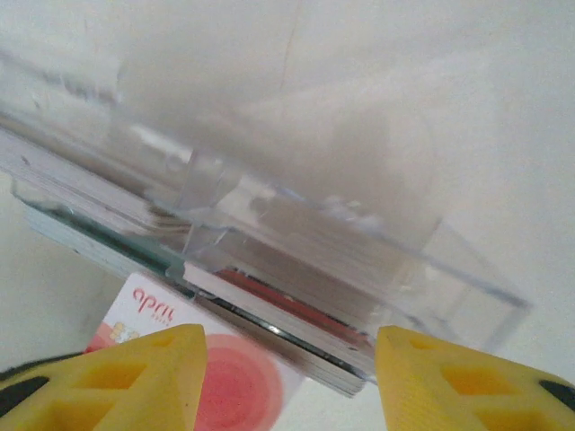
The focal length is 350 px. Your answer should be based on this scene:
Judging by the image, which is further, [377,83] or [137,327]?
[377,83]

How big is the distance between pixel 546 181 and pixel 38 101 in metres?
0.29

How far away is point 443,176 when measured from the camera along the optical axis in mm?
181

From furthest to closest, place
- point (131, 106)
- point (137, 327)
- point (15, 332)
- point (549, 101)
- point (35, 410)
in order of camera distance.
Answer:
point (15, 332), point (131, 106), point (549, 101), point (137, 327), point (35, 410)

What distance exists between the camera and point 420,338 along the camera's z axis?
8.2 cm

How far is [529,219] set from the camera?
0.18 meters

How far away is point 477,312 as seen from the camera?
193 mm

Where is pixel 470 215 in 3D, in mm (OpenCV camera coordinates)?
(96, 0, 183)

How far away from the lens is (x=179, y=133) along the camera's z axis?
0.20m

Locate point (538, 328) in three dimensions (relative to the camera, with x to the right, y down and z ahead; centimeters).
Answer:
(13.6, 6.1, 18.8)

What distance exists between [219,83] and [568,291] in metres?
0.21

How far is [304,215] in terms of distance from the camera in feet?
0.66

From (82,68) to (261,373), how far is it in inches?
7.79

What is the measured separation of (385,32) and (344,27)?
0.02 metres

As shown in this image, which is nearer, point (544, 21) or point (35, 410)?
point (35, 410)

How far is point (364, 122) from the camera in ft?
0.60

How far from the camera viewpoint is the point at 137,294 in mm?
140
